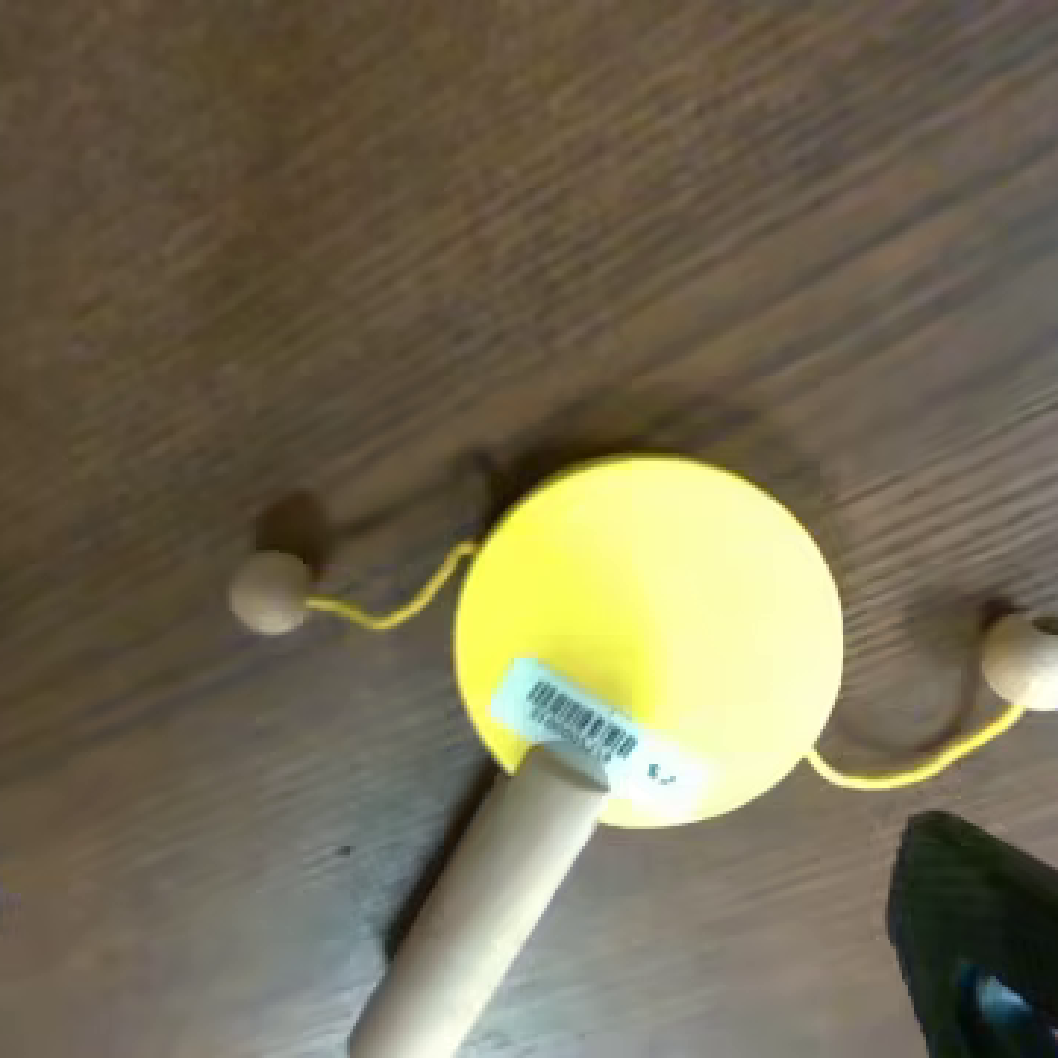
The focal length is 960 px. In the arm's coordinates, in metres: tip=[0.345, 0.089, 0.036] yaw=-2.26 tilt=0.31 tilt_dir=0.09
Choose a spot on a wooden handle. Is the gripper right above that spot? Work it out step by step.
Wooden handle: pixel (489, 912)
Where the gripper would land: (496, 728)
Error right in the image ≈ 0.000 m
Error up in the image ≈ -0.026 m
Image right, in the arm's axes = (cos(yaw), sin(yaw)) = (cos(-2.26), sin(-2.26)) = (-0.636, -0.772)
Image up, in the arm's axes = (-sin(yaw), cos(yaw)) = (0.772, -0.636)
Move = error right × image right + error up × image up = 0.000 × (-0.636, -0.772) + (-0.026) × (0.772, -0.636) = (-0.020, 0.017) m
Goal = tip + move = (0.345, 0.089) + (-0.020, 0.017) = (0.325, 0.106) m
Length of the move = √((-0.020)² + 0.017²) = 0.026 m
Lined up (within 0.02 m)? 0.026 ≥ 0.02, so no
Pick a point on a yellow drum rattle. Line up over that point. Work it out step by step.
Yellow drum rattle: pixel (650, 674)
Where the gripper would land: (496, 728)
Error right in the image ≈ 0.019 m
Error up in the image ≈ 0.009 m
Image right, in the arm's axes = (cos(yaw), sin(yaw)) = (cos(-2.26), sin(-2.26)) = (-0.636, -0.772)
Image up, in the arm's axes = (-sin(yaw), cos(yaw)) = (0.772, -0.636)
Move = error right × image right + error up × image up = 0.019 × (-0.636, -0.772) + 0.009 × (0.772, -0.636) = (-0.005, -0.020) m
Goal = tip + move = (0.345, 0.089) + (-0.005, -0.020) = (0.340, 0.069) m
Length of the move = √((-0.005)² + (-0.020)²) = 0.021 m
Already lined up (within 0.02 m)? 0.021 ≥ 0.02, so no
